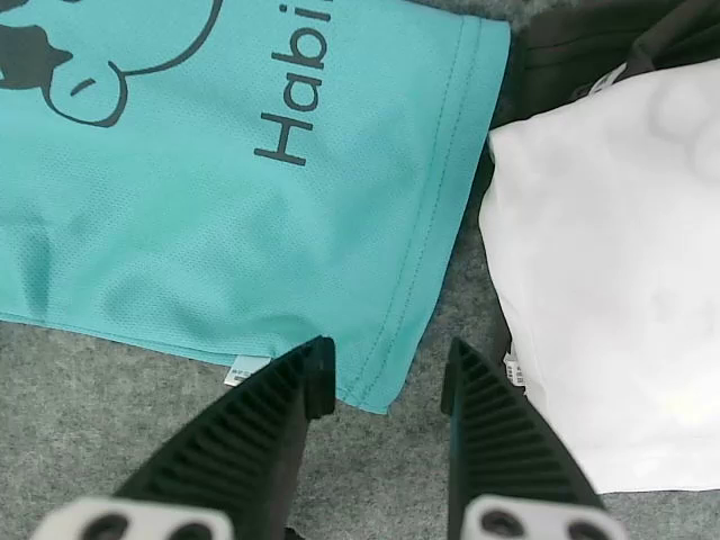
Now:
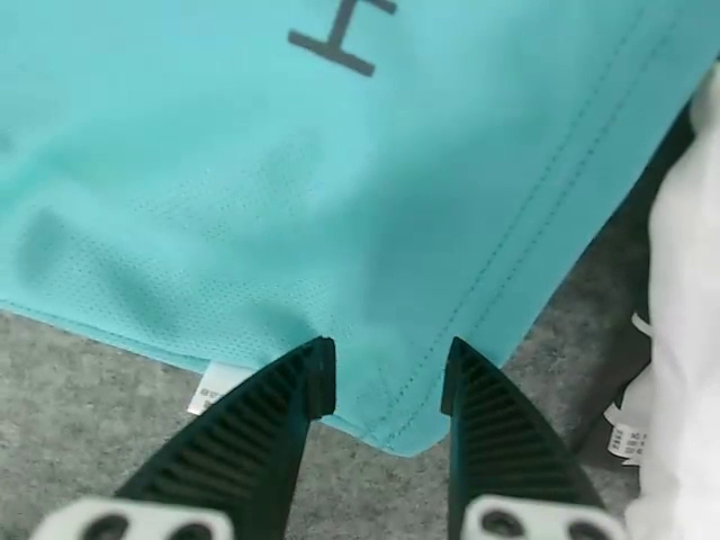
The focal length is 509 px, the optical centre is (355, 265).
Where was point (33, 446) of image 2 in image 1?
[110, 445]
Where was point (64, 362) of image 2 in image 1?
[131, 376]
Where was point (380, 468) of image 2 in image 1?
[359, 427]
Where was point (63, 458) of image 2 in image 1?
[133, 452]
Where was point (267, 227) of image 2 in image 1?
[255, 262]
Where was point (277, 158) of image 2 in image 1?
[256, 218]
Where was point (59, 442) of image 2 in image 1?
[129, 440]
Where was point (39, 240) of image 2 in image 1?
[115, 289]
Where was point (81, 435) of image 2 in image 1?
[144, 432]
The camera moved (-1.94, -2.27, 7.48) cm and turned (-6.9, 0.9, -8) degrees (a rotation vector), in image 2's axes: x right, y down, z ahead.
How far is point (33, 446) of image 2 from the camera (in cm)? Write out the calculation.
In image 1: (110, 445)
Lens distortion: small
Without the rotation = (110, 445) rotated by (6.9, -0.9, 8) degrees = (90, 345)
Parallax in y = 345 - 446 = -101 px
Pixels from centre = 345 - 265 = 80 px
Depth = (focal length * move down - pixels from centre * move ahead) / parallax = (509 * (-2.27) - 80 * 7.48) / (-101) = (-1155.43 - 598.4) / (-101) = -1753.83 / (-101) = 17.4 cm
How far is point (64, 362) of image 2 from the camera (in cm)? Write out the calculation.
In image 1: (131, 376)
Lens distortion: small
Without the rotation = (131, 376) rotated by (6.9, -0.9, 8) degrees = (116, 282)
Parallax in y = 282 - 362 = -80 px
Pixels from centre = 282 - 265 = 17 px
Depth = (focal length * move down - pixels from centre * move ahead) / parallax = (509 * (-2.27) - 17 * 7.48) / (-80) = (-1155.43 - 127.16) / (-80) = -1282.59 / (-80) = 16.0 cm
